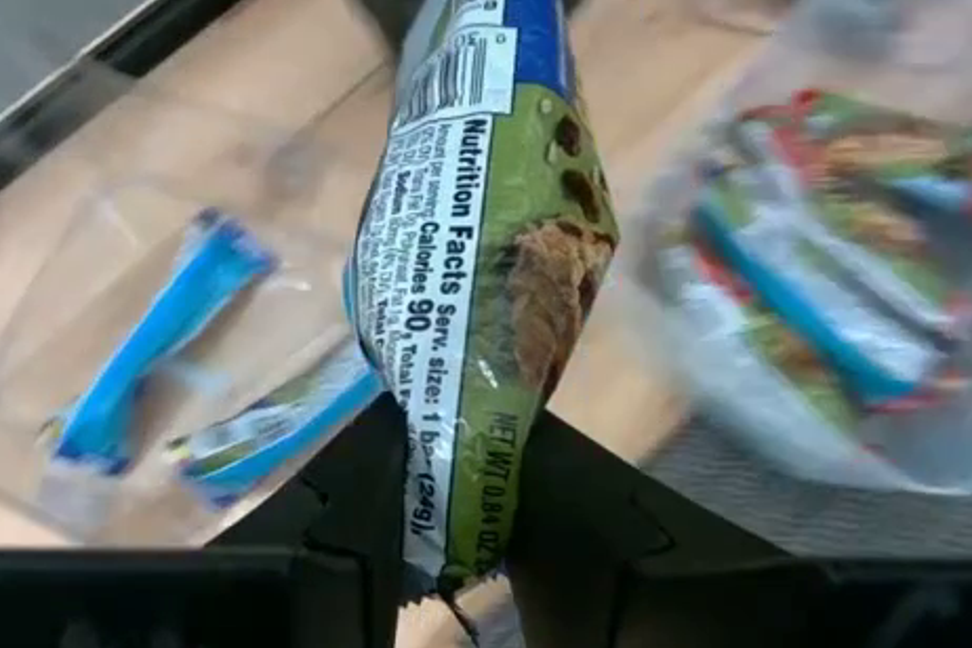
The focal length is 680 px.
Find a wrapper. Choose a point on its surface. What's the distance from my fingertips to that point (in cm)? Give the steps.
Where the fingertips would meet: at (455, 425), depth ≈ 11.0 cm
Wrapper: at (487, 224), depth ≈ 9.3 cm
Ahead = object depth - fingertip depth = 9.3 - 11.0 = -1.7 cm
Right of the fingertips ≈ 0.3 cm
Down from the fingertips ≈ -3.0 cm
Straight-line distance = √(ahead² + right² + down²) = √((-1.7)² + 0.3² + (-3.0)²) = 3.5 cm
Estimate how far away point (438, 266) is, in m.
0.093
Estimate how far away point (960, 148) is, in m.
0.301
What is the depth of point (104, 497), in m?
0.312
